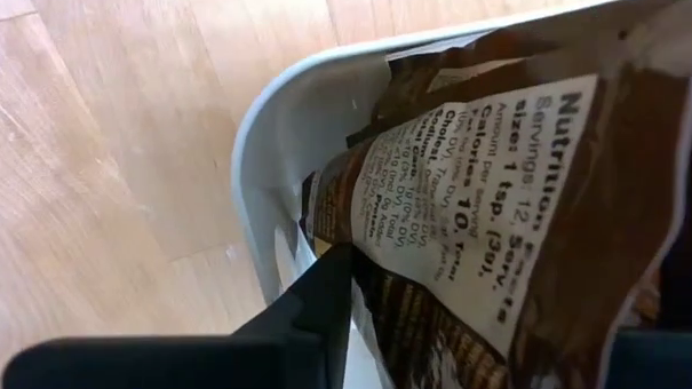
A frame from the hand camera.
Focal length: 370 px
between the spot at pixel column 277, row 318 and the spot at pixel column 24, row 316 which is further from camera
The spot at pixel column 24, row 316
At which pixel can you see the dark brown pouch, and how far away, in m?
column 515, row 191, 0.055 meters
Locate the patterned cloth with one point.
Not in frame
